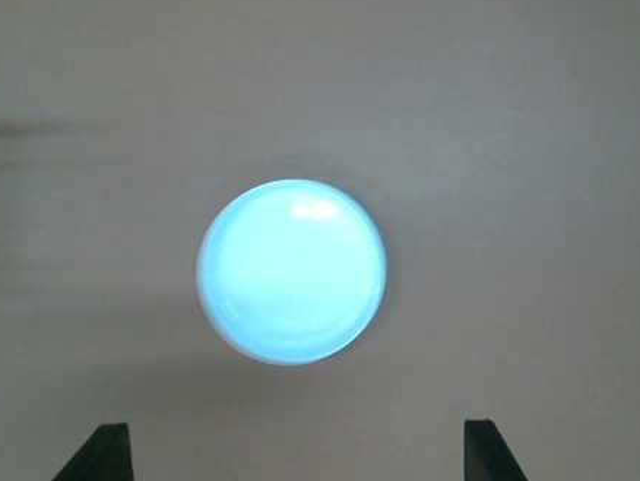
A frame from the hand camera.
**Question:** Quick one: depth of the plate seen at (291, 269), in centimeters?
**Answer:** 58.5 centimeters.

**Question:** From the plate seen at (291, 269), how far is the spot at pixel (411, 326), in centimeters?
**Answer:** 13.7 centimeters.

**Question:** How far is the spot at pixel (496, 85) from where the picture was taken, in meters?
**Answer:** 0.577 meters.

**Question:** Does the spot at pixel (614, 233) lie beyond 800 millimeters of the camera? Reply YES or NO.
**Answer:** NO.

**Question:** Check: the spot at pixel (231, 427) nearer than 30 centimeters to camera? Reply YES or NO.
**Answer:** NO.

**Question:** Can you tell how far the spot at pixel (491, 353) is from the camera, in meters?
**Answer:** 0.585 meters.

